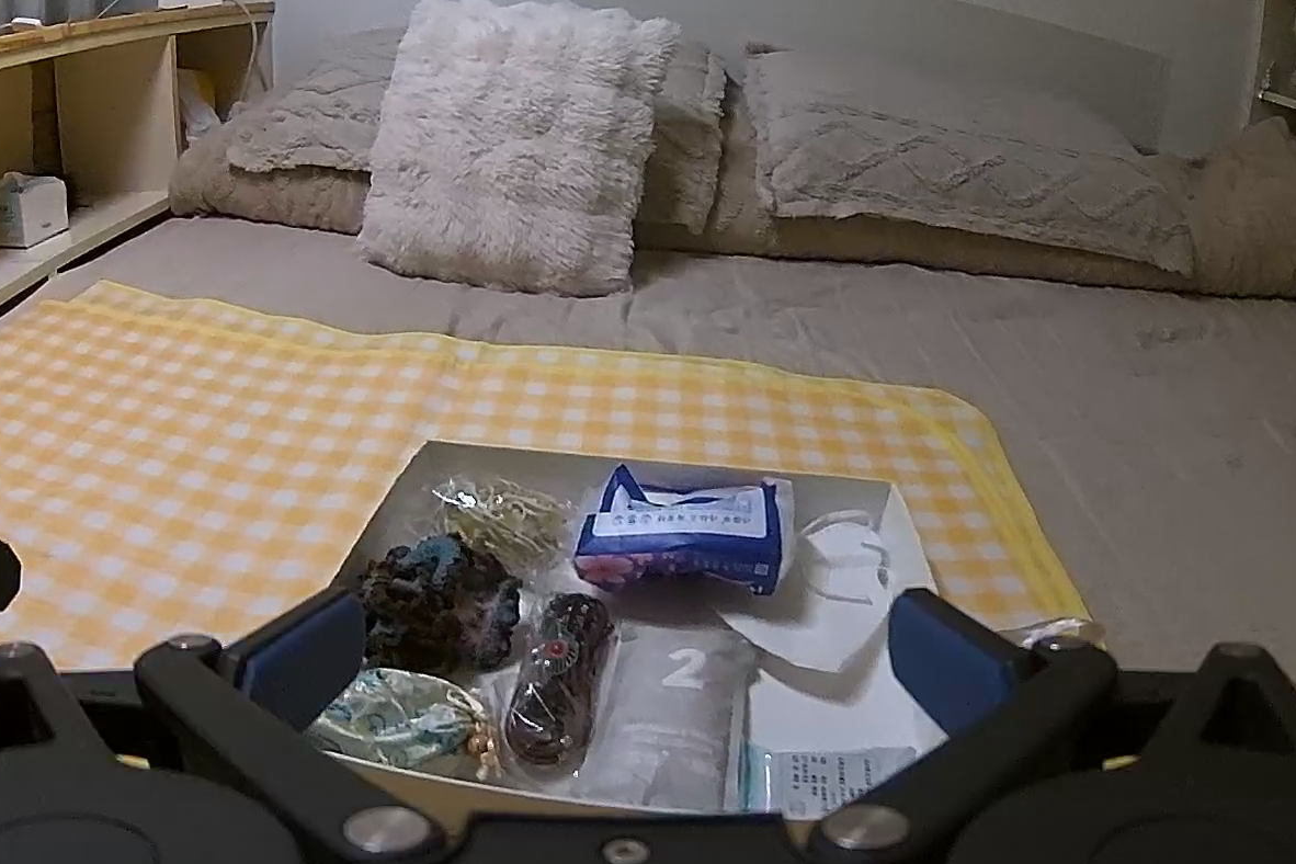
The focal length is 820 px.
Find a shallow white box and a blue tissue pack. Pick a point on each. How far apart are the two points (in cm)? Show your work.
Shallow white box: at (855, 707), depth ≈ 39.8 cm
Blue tissue pack: at (734, 534), depth ≈ 43.6 cm
Difference in the image plane ≈ 10.9 cm
Depth difference = 43.6 - 39.8 = 3.8 cm
Straight-line distance = sqrt(difference in the image plane^2 + depth difference^2) = sqrt(10.9^2 + 3.8^2) = 11.5 cm
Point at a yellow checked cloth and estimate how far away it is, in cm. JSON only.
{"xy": [179, 465], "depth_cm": 55.2}
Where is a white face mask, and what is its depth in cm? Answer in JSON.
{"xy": [831, 603], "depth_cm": 45.7}
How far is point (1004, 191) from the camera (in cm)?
104.5
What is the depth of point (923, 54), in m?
1.296
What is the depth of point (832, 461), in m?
0.635
